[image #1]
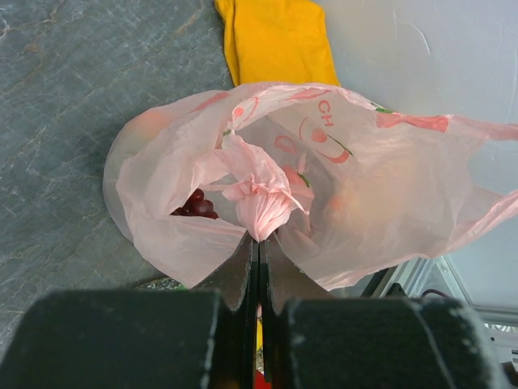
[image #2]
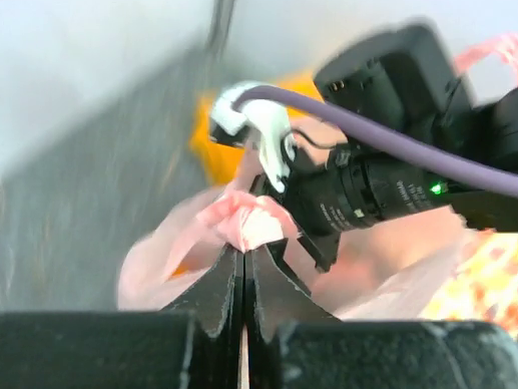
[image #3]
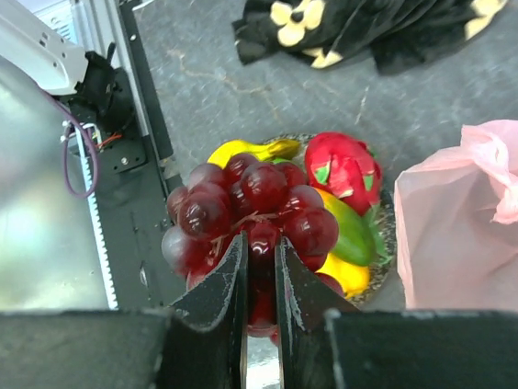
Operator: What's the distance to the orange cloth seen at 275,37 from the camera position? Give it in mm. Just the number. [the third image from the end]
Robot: 550
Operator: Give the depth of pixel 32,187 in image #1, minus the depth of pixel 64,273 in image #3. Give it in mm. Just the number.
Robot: -256
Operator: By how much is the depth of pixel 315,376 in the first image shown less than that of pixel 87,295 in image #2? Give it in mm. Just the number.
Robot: 455
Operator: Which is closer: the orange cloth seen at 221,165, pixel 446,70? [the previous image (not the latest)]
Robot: pixel 446,70
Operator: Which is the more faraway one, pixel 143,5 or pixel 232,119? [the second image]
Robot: pixel 143,5
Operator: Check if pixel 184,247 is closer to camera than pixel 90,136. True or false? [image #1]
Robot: True.
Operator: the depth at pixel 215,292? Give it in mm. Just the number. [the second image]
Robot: 92
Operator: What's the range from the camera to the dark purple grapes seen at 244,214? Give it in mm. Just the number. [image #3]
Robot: 157
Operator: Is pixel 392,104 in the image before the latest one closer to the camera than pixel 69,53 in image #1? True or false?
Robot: True.
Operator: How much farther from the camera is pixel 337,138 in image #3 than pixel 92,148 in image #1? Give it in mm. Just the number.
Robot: 97
